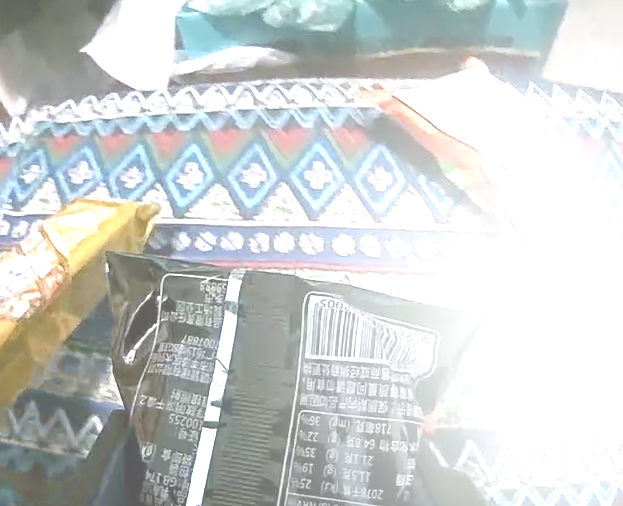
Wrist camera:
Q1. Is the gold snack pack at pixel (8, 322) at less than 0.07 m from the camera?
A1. No.

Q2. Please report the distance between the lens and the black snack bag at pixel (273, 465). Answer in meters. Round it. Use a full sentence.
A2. The range from the camera to the black snack bag at pixel (273, 465) is 0.09 m.

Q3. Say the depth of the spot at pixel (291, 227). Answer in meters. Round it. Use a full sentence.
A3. From the viewpoint of this photo, the spot at pixel (291, 227) is 0.27 m away.

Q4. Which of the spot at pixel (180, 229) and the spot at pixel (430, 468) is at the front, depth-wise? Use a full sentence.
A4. Between the spot at pixel (430, 468) and the spot at pixel (180, 229), the nearer to the camera turns out to be the spot at pixel (430, 468).

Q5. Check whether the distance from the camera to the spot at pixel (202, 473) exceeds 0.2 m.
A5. No.

